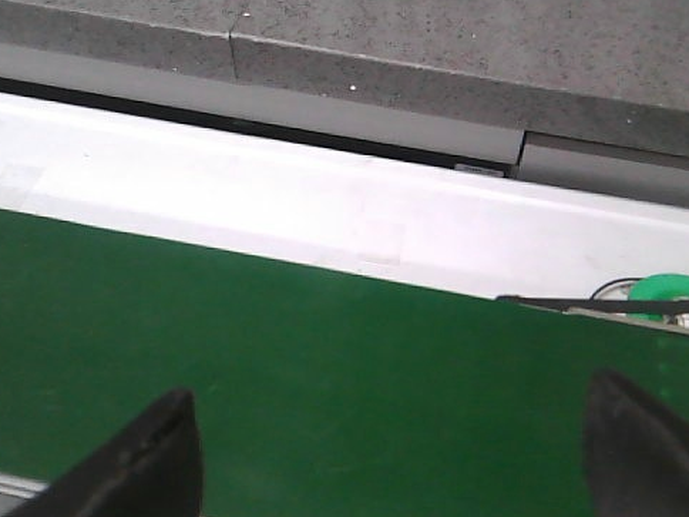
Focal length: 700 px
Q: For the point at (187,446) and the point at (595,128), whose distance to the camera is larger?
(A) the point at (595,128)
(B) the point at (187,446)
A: (A) the point at (595,128)
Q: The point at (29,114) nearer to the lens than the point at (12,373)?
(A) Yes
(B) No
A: (B) No
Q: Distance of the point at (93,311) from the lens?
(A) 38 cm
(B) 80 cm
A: (A) 38 cm
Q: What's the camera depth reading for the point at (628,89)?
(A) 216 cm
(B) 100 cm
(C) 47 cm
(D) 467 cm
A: (C) 47 cm
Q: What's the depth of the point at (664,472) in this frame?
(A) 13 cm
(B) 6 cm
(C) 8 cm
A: (C) 8 cm
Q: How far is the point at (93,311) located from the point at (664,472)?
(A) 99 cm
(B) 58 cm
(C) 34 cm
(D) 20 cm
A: (C) 34 cm
